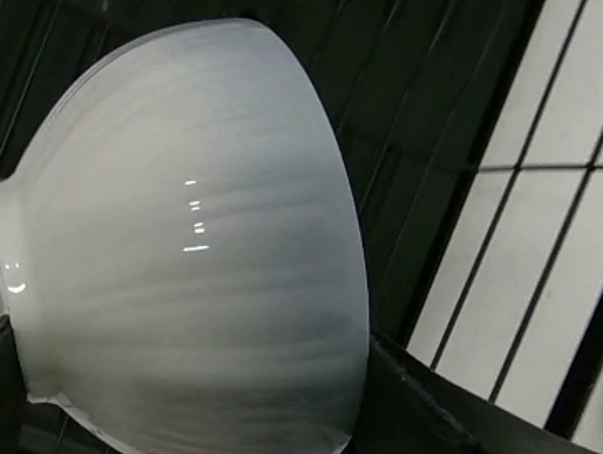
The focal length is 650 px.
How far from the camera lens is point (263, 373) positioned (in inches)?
4.67

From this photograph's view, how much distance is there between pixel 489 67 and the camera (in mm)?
400

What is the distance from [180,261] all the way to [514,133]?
36.2 centimetres

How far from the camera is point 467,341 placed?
43.4cm

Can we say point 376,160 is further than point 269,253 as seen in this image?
Yes

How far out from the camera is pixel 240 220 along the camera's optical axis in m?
0.116

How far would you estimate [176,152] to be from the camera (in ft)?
0.391

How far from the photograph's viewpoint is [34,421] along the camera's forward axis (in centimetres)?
34.0

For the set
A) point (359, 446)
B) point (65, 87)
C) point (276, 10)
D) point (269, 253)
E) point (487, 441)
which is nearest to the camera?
point (487, 441)

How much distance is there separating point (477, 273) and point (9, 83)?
30.6cm

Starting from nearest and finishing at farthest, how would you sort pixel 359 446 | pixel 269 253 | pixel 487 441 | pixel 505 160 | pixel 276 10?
pixel 487 441 < pixel 269 253 < pixel 359 446 < pixel 276 10 < pixel 505 160

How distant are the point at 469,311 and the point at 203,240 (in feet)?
1.132

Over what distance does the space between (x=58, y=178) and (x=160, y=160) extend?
22mm

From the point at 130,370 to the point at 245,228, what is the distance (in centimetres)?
3.6

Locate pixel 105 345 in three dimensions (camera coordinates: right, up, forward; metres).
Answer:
(-0.038, -0.023, 0.121)

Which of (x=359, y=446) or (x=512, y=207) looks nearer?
(x=359, y=446)

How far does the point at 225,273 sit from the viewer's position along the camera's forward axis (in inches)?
4.55

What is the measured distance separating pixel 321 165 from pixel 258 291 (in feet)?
0.085

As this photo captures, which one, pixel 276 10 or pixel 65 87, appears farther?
pixel 276 10

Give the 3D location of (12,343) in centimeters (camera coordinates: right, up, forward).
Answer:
(-5.7, -2.3, 12.2)

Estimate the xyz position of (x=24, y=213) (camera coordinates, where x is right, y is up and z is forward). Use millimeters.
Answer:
(-55, 3, 124)

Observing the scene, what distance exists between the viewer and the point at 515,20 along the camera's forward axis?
0.403m

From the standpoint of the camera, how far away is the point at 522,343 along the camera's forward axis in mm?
442
